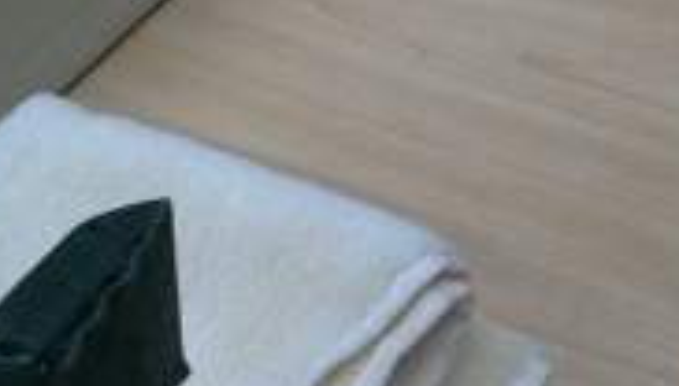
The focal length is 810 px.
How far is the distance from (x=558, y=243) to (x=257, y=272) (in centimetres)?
9.2

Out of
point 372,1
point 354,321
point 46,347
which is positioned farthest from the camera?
point 372,1

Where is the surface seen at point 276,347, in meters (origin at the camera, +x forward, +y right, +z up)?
(0.175, -0.013, -0.033)

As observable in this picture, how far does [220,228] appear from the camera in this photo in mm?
193

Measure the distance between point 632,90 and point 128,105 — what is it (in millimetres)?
183

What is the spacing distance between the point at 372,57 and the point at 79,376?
23.7 centimetres

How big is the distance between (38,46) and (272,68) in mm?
85

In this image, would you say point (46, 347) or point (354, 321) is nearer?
point (46, 347)

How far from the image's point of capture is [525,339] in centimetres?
19.3

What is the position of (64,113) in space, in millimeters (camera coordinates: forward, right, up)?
(228, -76, 22)

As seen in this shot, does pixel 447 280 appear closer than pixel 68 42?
Yes

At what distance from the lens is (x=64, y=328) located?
0.07 metres

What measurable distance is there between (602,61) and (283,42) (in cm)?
12.0

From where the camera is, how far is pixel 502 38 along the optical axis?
28.8cm

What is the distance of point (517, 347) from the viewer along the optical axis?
0.621 feet

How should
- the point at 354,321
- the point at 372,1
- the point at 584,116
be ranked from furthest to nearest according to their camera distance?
the point at 372,1 → the point at 584,116 → the point at 354,321

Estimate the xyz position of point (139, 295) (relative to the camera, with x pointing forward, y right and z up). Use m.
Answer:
(0.086, -0.021, -0.011)

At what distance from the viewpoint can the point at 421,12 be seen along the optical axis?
308 millimetres

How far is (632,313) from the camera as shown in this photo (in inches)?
8.25

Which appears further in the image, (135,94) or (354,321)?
(135,94)

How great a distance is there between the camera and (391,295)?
0.555 ft

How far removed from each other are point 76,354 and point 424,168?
0.639ft

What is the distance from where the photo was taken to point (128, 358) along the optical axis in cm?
8.3
